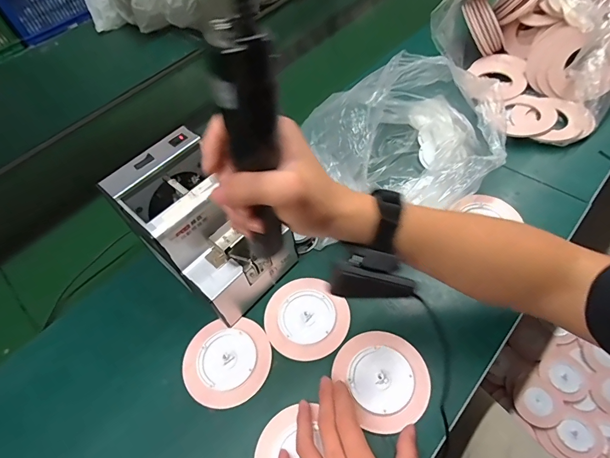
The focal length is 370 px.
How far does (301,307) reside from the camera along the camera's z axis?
450mm

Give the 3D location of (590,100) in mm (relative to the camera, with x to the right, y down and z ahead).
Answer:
(434, -195, 559)

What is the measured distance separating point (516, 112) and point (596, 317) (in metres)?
0.410

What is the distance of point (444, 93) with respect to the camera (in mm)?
549

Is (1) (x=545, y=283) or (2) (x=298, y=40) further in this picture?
(2) (x=298, y=40)

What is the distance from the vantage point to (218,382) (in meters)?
0.414

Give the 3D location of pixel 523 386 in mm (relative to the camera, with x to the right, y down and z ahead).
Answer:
(510, 367, 860)

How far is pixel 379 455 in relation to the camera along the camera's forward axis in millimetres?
362

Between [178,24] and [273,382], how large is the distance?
2.880 feet

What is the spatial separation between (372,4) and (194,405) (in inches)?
50.32

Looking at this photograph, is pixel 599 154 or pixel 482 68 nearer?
pixel 599 154

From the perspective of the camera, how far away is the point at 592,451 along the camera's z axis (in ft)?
2.495

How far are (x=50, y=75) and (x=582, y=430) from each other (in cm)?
155.2

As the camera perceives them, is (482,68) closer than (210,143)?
No

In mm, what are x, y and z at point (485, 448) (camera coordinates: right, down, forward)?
(242, 293, 492)

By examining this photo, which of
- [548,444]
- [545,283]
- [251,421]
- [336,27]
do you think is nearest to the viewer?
[545,283]

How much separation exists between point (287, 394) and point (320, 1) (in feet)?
3.564

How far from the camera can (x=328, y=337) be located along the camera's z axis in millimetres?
427

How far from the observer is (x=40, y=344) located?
48.6 cm

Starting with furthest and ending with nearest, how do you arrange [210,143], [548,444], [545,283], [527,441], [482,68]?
[548,444]
[482,68]
[527,441]
[545,283]
[210,143]

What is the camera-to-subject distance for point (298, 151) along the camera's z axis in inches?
10.88

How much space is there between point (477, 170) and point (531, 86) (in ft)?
1.038

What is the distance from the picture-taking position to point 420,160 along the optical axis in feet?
1.879
